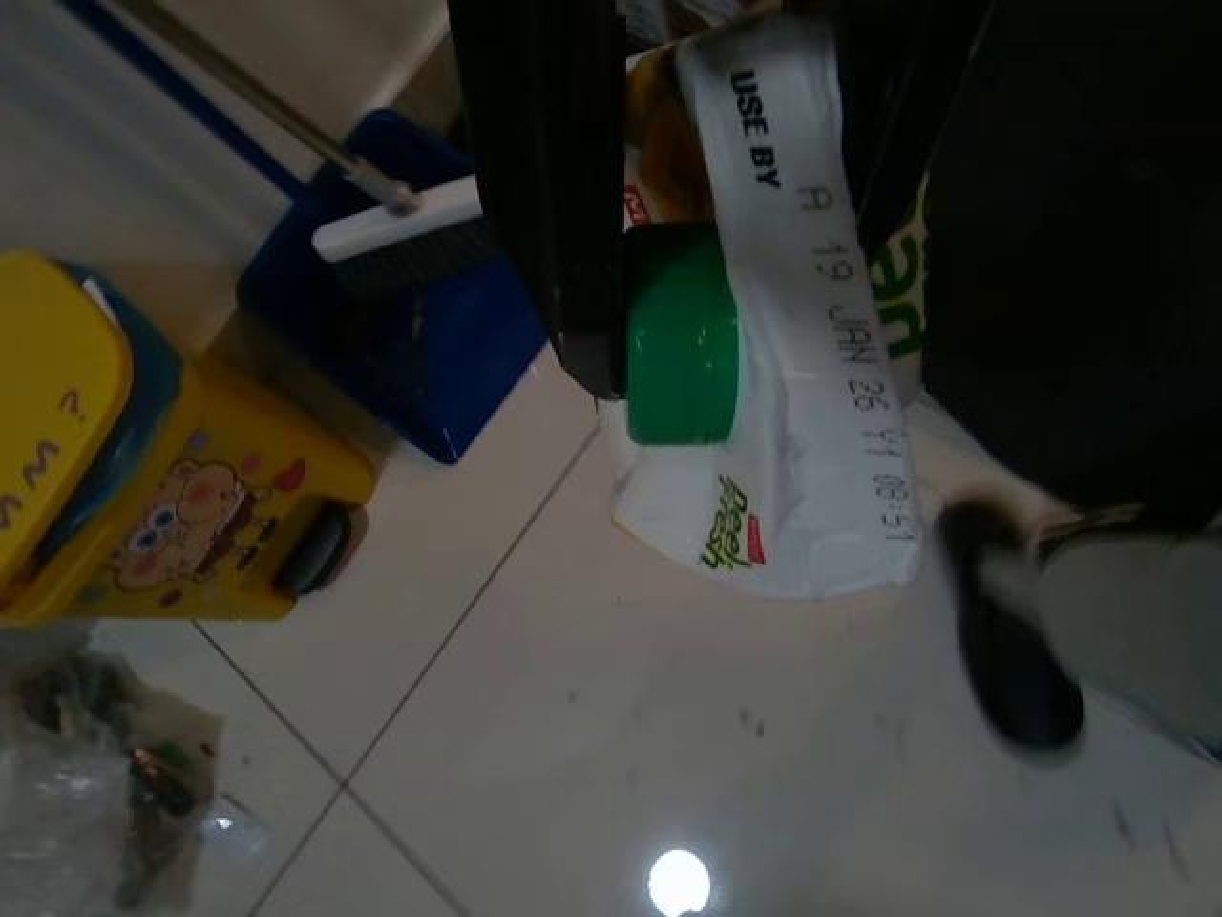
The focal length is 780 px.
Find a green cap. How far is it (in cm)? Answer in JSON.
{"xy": [676, 285], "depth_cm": 8.1}
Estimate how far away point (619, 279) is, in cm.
7.7
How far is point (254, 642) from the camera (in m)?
0.74
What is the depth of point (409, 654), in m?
0.71
